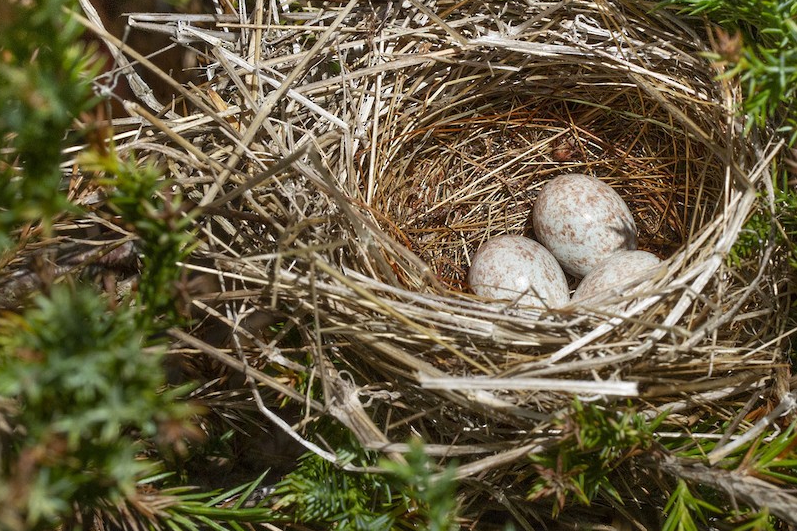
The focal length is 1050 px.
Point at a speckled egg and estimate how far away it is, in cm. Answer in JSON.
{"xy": [581, 222], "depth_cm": 19.1}
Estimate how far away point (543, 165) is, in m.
0.208
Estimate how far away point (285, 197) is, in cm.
15.6
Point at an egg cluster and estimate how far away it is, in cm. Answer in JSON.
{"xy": [563, 246], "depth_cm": 19.4}
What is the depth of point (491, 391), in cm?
14.5
